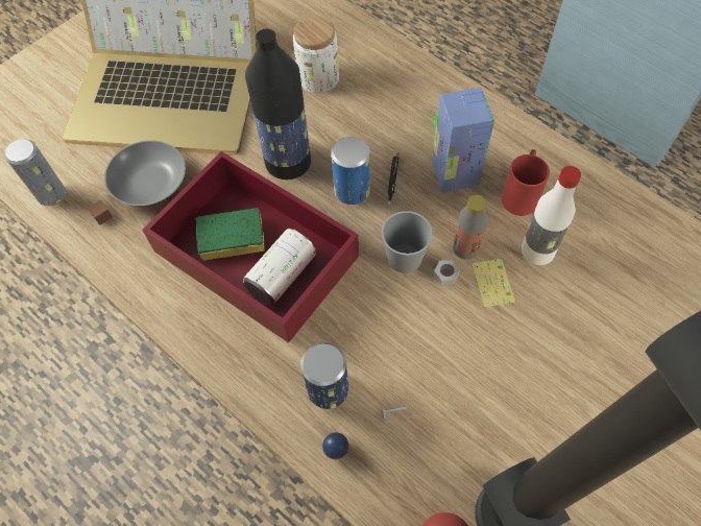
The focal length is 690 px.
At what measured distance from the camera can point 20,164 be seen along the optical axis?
117.4cm

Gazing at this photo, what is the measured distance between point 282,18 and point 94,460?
1252 millimetres

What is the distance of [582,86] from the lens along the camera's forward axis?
2.27 meters

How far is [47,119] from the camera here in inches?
54.56

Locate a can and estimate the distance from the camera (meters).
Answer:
[34, 171], 1.200 meters

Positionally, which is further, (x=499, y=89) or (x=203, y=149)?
(x=499, y=89)

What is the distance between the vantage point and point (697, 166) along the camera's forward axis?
2.30 metres

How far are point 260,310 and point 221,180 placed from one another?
1.000ft

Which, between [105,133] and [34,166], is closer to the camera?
[34,166]

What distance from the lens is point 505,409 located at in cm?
108.3

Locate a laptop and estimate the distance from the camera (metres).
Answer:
[166,74], 1.418 metres

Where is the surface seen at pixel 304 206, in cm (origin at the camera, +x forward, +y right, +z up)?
(118.5, -7.9, 9.7)

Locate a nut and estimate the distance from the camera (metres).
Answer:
(449, 266), 1.193 metres

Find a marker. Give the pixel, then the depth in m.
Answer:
[392,175], 1.287 m

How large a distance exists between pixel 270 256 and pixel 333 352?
0.743 ft

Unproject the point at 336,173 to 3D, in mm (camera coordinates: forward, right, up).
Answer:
(1203, -24, 155)

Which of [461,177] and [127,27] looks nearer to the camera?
[461,177]

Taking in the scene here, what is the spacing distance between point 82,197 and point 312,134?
441mm

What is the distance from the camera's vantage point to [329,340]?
1147 mm

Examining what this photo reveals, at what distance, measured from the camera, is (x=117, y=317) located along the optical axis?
2093mm

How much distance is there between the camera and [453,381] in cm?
110.7
